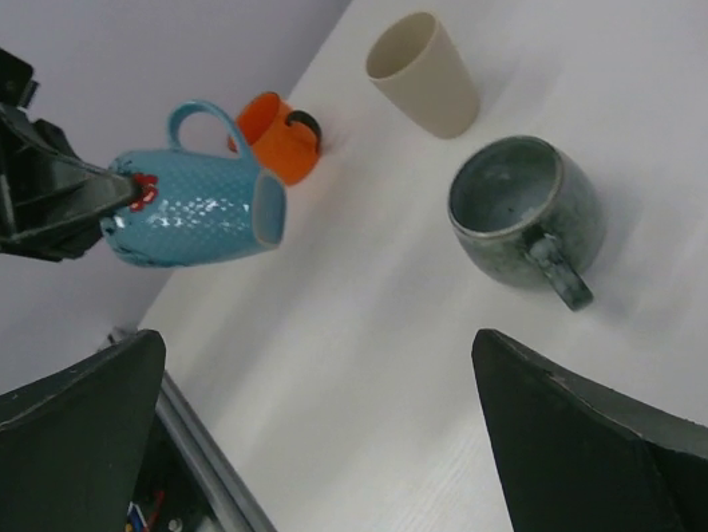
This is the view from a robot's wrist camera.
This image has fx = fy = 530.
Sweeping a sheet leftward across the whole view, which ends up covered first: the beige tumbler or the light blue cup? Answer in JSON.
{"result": "the beige tumbler"}
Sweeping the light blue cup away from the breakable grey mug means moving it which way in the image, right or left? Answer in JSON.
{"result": "left"}
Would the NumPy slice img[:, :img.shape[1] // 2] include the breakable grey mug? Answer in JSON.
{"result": "no"}
